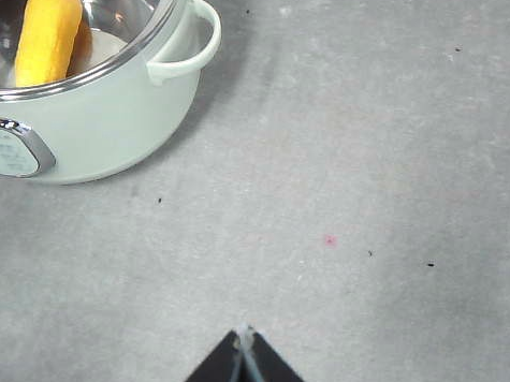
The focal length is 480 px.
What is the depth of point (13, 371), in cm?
39.1
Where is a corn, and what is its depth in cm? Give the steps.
Location: (46, 34)
Opposite edges: (21, 34), (74, 44)
Apparent size = sqrt((74 - 21)^2 + (44 - 34)^2) = 54 px
Physical size: about 4.4 cm
Distance from the camera = focal length * physical size / apparent size = 480 * 4.4 / 54 = 39.1 cm
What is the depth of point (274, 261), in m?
0.43
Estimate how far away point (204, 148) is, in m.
0.47
